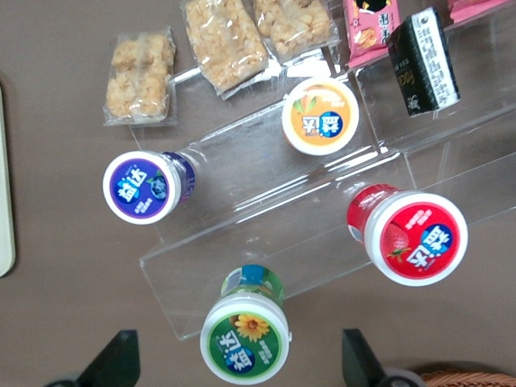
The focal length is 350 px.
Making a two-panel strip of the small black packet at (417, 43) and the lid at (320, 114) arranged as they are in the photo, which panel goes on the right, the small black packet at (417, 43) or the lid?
The small black packet
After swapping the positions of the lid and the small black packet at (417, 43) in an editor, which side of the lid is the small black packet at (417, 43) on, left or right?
Left
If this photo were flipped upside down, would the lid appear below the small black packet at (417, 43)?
No
